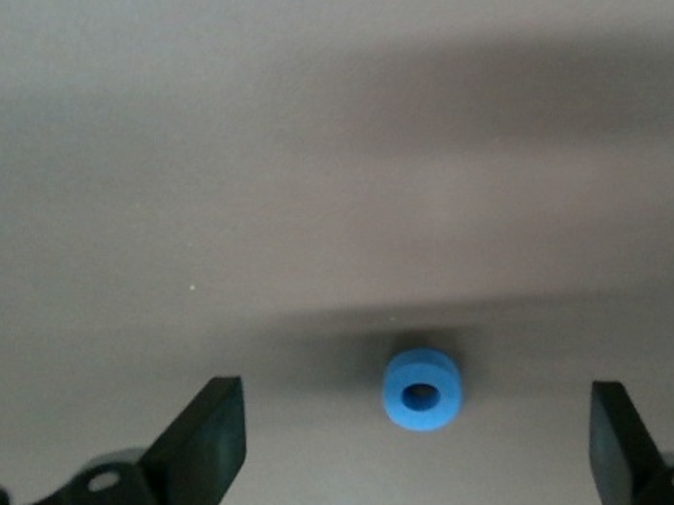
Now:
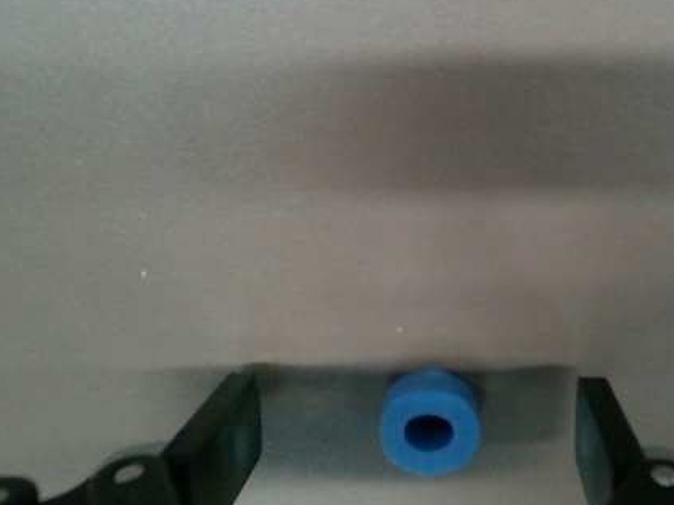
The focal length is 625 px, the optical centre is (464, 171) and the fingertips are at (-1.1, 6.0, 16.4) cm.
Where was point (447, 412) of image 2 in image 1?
[436, 381]
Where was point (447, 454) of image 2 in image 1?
[437, 412]
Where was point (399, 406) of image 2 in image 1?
[396, 377]
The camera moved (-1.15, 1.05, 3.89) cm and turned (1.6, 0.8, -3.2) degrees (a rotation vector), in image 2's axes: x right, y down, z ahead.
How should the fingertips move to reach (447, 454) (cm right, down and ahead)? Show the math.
In image 1: (437, 412)
Lens distortion: small
With the camera's turn undone = (437, 412) rotated by (-1.6, -0.8, 3.2) degrees = (414, 430)
Disparity in x = 414 - 447 = -33 px
Pixels from centre = 414 - 464 = -50 px
Depth = (focal length * move right - pixels from centre * move ahead) / disparity = (625 * (-1.15) - (-50) * 3.89) / (-33) = (-718.75 - (-194.5)) / (-33) = -524.25 / (-33) = 15.9 cm
Right of the camera = (x - centre x) * depth / focal length = (447 - 464) * 15.9 / 625 = -0.4 cm
Down from the camera = (y - centre y) * depth / focal length = (454 - 171) * 15.9 / 625 = 7.2 cm
From the fingertips = (right, down, depth) - fingertips = (-0.4, 7.2, 15.9) - (-1.1, 6.0, 16.4) = (0.7, 1.2, -0.5) cm
Between the fingers? maybe
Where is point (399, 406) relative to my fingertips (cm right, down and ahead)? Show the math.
In image 1: (396, 377)
Lens distortion: small
With the camera's turn undone = (396, 377) rotated by (-1.6, -0.8, 3.2) degrees = (374, 392)
Disparity in x = 374 - 399 = -25 px
Pixels from centre = 374 - 464 = -90 px
Depth = (focal length * move right - pixels from centre * move ahead) / disparity = (625 * (-1.15) - (-90) * 3.89) / (-25) = (-718.75 - (-350.1)) / (-25) = -368.65 / (-25) = 14.7 cm
Right of the camera = (x - centre x) * depth / focal length = (399 - 464) * 14.7 / 625 = -1.5 cm
Down from the camera = (y - centre y) * depth / focal length = (406 - 171) * 14.7 / 625 = 5.5 cm
From the fingertips = (right, down, depth) - fingertips = (-1.5, 5.5, 14.7) - (-1.1, 6.0, 16.4) = (-0.4, -0.5, -1.7) cm
Between the fingers? yes
